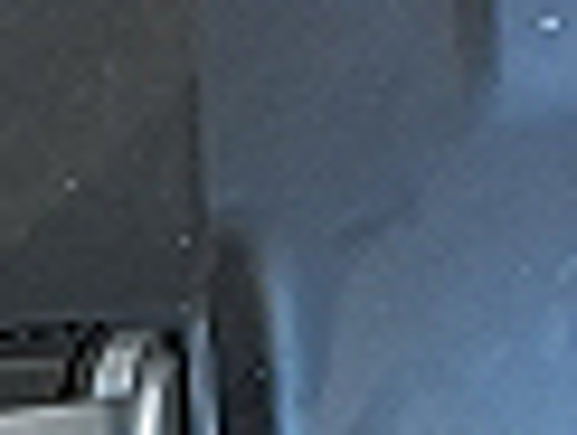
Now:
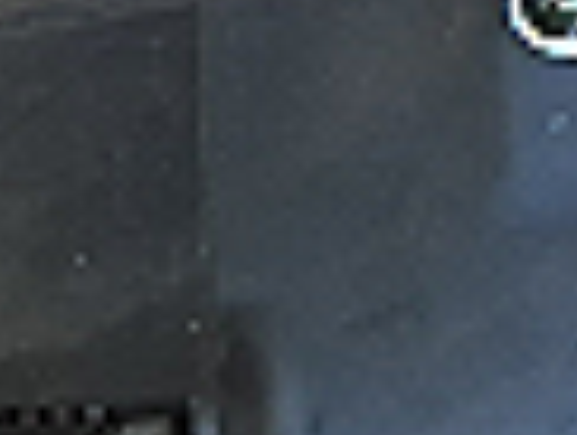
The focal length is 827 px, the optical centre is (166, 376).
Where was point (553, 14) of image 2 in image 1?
out of view
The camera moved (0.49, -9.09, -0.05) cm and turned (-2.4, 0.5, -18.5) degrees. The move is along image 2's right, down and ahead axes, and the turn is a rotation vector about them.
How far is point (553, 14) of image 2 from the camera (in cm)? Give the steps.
Match in image 1: out of view, so can't triangulate
Estimated depth ~ 36.9 cm
